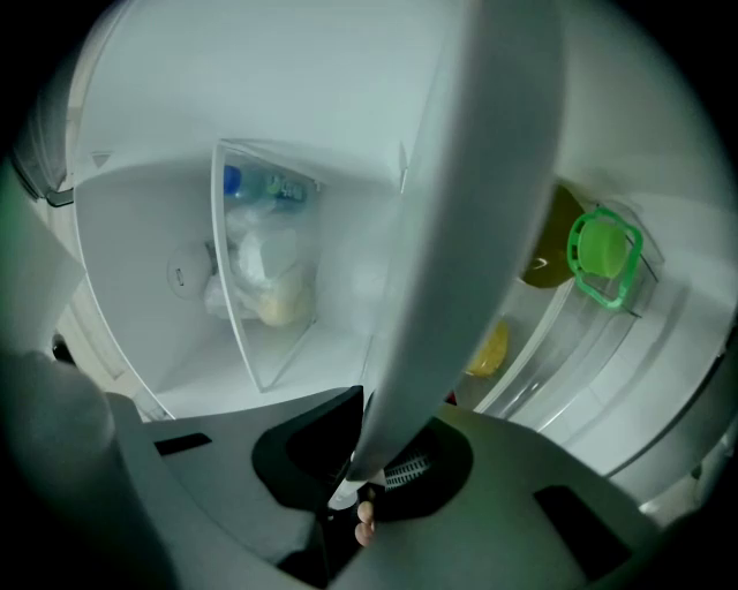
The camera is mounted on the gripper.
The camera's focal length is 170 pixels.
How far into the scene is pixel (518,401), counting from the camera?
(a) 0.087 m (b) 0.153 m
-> (b) 0.153 m
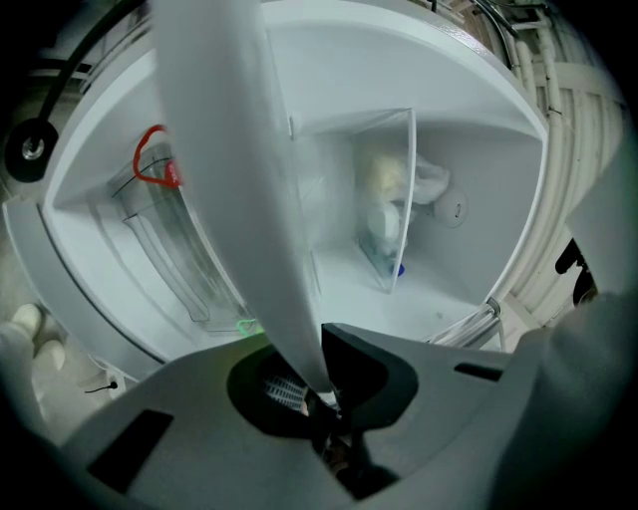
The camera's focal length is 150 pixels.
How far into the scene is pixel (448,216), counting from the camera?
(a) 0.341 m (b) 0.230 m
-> (a) 0.341 m
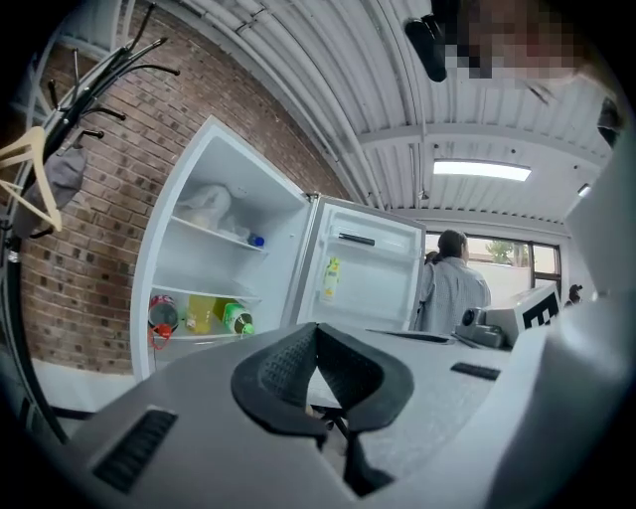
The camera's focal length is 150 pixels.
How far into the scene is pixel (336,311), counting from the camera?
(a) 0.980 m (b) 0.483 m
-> (b) 0.483 m
